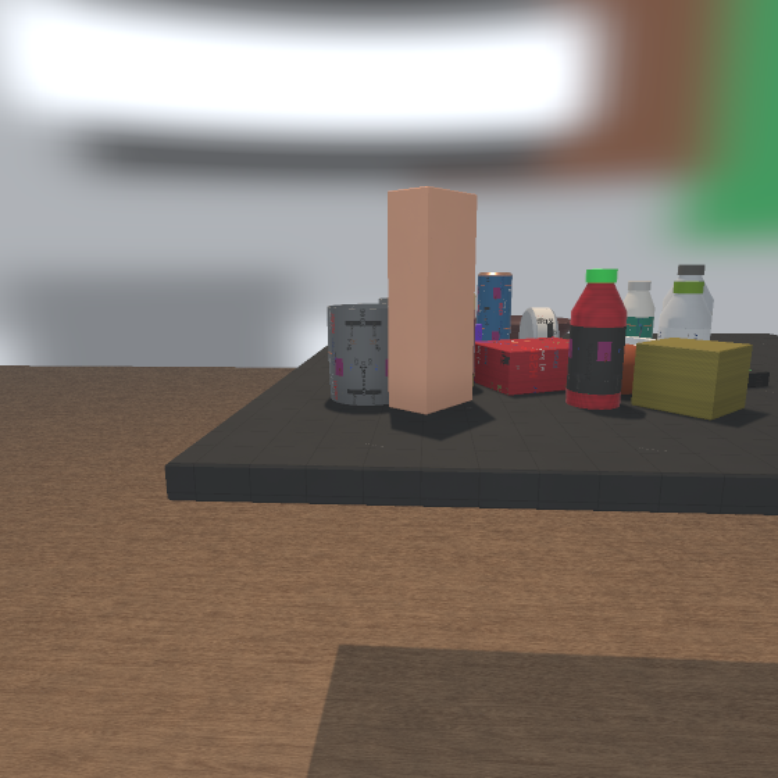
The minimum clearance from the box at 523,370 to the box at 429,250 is 50 mm.
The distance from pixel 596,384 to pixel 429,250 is 214 mm.
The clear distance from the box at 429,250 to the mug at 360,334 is 6 mm.
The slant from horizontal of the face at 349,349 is 89°.
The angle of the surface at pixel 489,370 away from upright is 0°.
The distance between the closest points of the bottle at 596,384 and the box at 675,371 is 11 mm.
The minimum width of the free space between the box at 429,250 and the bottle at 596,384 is 99 mm.
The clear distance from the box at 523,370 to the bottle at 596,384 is 37 mm.
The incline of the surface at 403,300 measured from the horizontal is 90°.
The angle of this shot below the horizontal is 12°.
